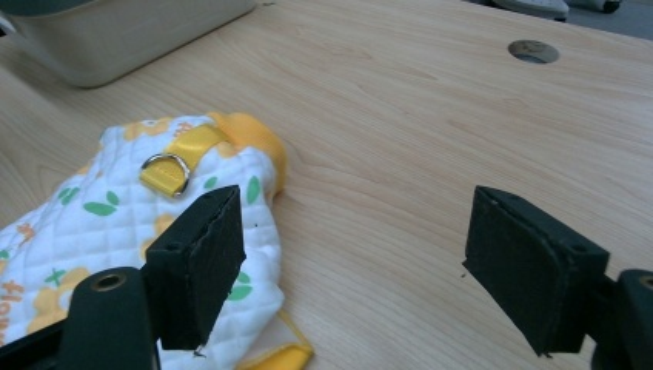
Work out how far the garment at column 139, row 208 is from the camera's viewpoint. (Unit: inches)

6.3 inches

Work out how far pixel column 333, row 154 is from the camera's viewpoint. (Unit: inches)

10.2 inches

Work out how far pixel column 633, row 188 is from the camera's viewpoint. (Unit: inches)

9.0 inches

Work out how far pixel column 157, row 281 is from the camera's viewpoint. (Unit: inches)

2.6 inches

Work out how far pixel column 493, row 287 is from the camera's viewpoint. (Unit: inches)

3.4 inches

